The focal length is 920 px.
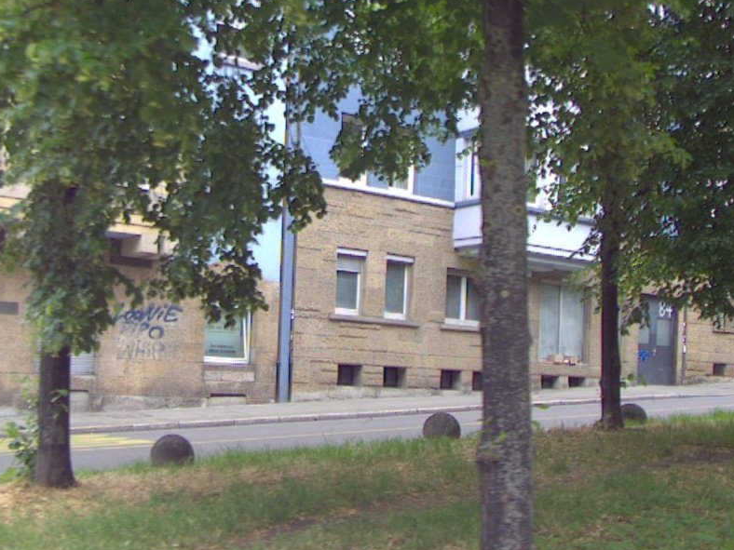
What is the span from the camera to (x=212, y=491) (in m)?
7.15

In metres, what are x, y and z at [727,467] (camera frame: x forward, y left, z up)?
(9.09, -3.27, -1.73)

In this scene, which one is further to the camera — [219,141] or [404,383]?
[404,383]

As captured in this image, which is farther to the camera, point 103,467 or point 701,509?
point 103,467

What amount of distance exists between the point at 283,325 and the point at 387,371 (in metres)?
3.82

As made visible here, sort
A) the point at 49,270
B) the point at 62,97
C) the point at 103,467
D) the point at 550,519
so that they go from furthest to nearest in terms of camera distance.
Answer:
the point at 103,467, the point at 550,519, the point at 49,270, the point at 62,97

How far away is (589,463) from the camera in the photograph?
30.5ft

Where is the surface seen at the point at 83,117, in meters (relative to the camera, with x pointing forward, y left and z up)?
(4.39, 1.38, 0.75)

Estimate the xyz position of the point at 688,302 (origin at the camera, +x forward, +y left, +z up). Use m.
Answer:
(8.87, -2.81, -0.26)

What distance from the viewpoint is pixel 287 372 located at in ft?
72.1

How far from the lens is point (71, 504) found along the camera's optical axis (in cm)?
720

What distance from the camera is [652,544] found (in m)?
5.88

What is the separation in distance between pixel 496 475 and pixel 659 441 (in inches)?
282

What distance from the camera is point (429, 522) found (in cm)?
621

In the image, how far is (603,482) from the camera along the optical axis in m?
8.09

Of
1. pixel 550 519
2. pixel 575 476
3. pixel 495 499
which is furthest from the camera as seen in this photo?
pixel 575 476

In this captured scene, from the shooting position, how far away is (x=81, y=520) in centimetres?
622

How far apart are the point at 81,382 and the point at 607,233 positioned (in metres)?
11.3

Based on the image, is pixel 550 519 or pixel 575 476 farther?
pixel 575 476

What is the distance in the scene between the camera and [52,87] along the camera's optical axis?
3408 mm

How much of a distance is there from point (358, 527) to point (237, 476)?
2366 mm

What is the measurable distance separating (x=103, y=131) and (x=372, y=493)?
151 inches

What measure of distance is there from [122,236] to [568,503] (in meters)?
13.3
